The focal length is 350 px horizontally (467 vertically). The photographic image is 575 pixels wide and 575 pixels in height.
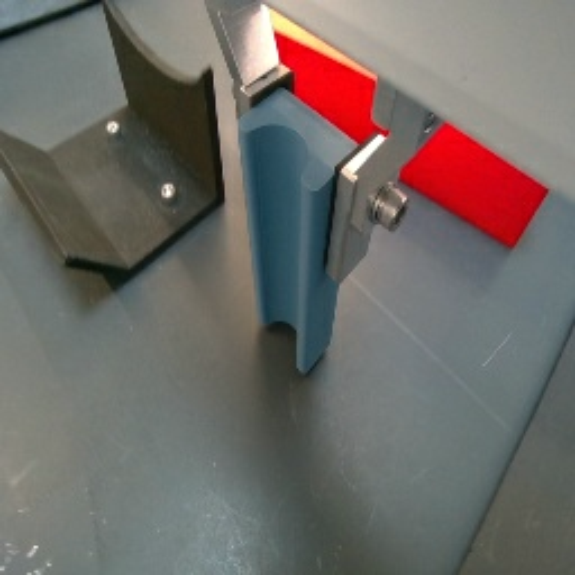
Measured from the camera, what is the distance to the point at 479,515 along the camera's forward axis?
0.164m

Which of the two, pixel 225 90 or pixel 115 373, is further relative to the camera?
pixel 225 90

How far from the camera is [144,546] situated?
0.154 metres

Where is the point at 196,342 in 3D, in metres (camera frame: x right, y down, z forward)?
(-0.048, 0.023, 0.201)

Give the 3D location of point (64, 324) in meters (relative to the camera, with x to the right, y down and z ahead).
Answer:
(-0.127, 0.015, 0.204)

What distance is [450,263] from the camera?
0.233m

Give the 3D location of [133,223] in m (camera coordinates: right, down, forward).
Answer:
(-0.098, -0.033, 0.232)

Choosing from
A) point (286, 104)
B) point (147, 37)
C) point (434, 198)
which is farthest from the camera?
point (147, 37)

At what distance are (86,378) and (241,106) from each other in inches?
5.48

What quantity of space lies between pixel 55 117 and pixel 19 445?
8.47 inches

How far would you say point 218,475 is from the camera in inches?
6.65

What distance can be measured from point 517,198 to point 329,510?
18.5cm

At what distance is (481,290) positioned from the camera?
224 millimetres

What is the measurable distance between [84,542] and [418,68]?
18.4cm

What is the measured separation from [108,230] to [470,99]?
0.729 ft

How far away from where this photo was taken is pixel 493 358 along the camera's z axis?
20.2 cm

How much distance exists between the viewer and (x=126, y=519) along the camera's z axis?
6.25 inches

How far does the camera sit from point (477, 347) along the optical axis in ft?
0.672

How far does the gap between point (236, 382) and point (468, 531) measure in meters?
0.123

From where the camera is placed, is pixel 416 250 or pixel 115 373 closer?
pixel 115 373

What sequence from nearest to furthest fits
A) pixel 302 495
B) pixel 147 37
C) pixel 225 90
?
pixel 302 495 < pixel 225 90 < pixel 147 37

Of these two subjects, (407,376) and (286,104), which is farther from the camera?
(407,376)

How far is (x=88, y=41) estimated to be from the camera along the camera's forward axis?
0.353 meters
